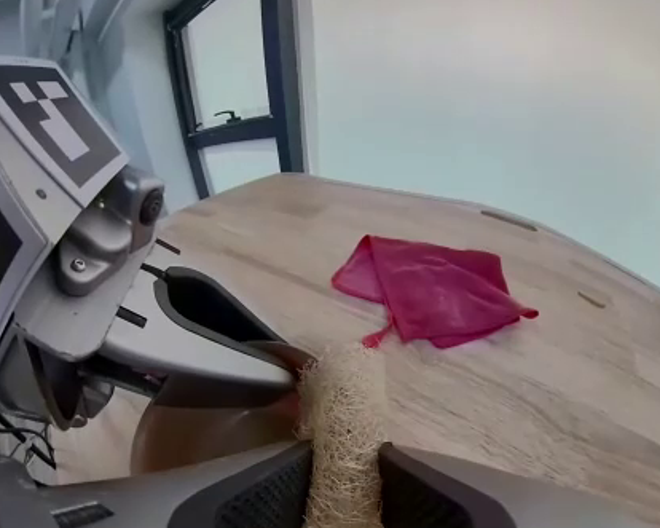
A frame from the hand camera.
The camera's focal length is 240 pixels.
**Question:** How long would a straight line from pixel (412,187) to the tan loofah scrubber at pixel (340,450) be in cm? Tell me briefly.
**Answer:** About 90.8 centimetres, straight-line.

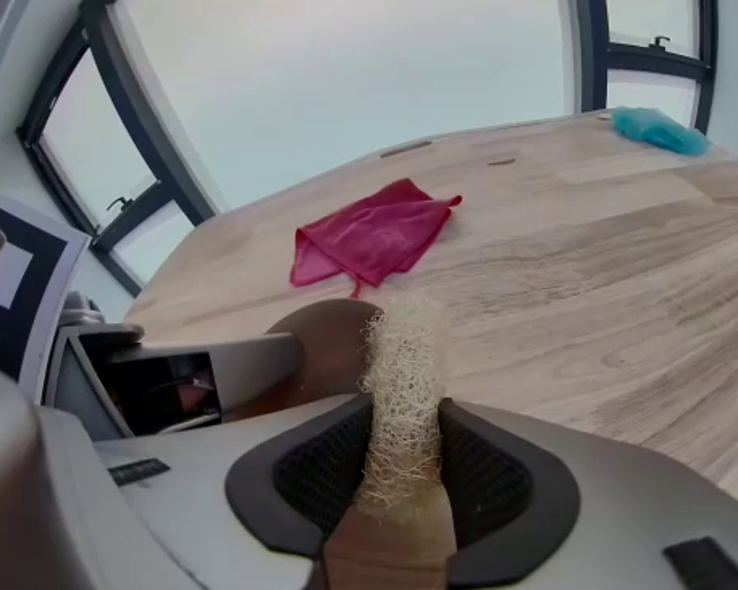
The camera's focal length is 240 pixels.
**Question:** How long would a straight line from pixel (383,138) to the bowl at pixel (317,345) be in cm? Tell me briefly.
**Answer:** About 83.8 centimetres, straight-line.

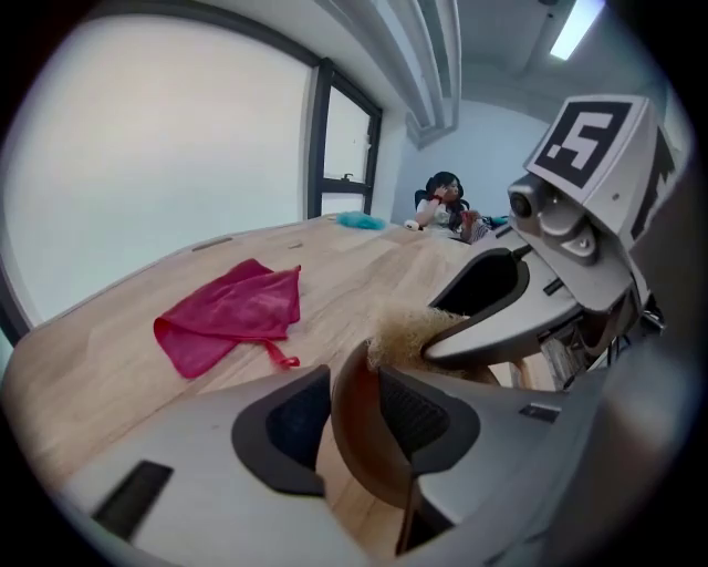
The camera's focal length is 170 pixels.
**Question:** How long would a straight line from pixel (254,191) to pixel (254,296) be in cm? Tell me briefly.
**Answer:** About 81.4 centimetres, straight-line.

